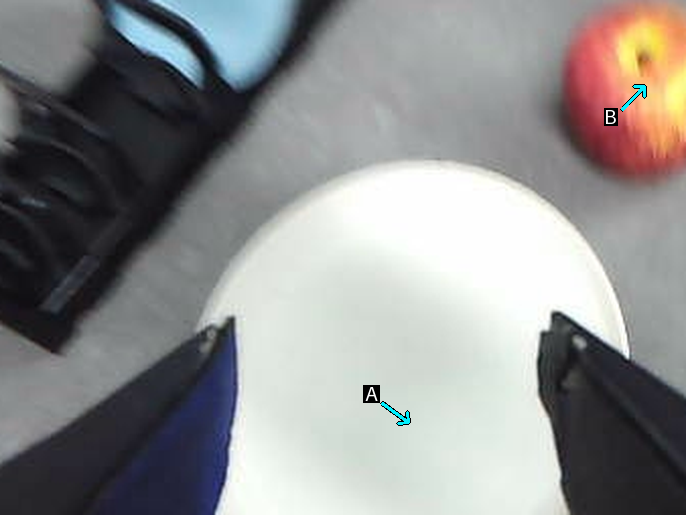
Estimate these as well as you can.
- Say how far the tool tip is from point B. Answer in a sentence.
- Measured at the fingertips, my distance to point B is 29.6 centimeters.
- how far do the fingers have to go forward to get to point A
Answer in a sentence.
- The approach-axis offset between the TCP and point A is 23.3 centimeters.
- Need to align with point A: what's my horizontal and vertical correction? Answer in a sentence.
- To center point A on the tool axis, the gripper moves 0.8 centimeters right and 18.5 centimeters down.
